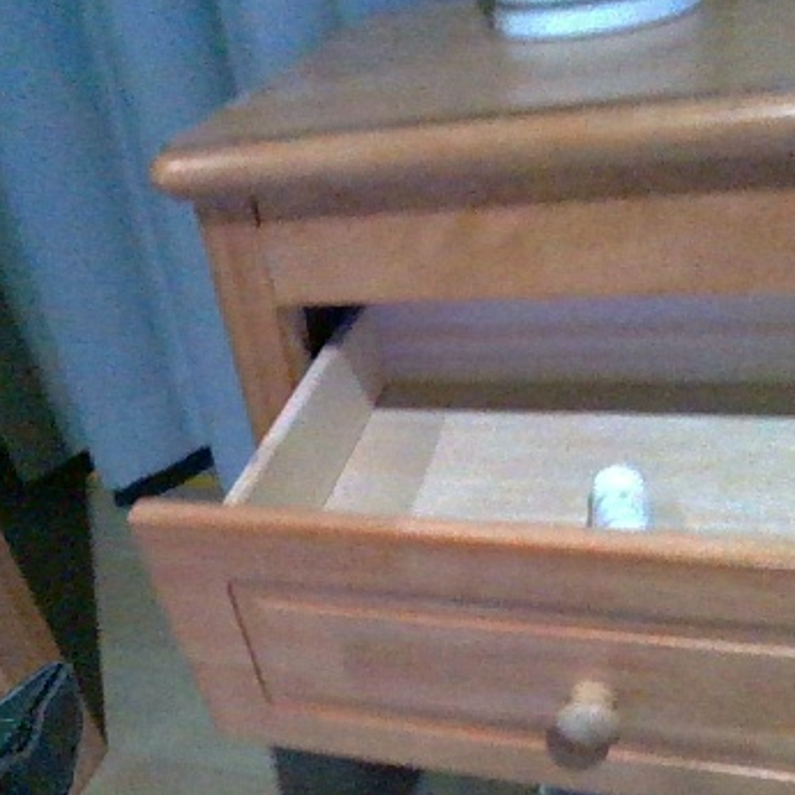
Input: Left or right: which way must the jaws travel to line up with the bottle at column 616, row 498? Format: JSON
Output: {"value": "right"}
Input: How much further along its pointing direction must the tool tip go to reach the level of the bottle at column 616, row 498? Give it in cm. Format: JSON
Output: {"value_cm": 29.1}
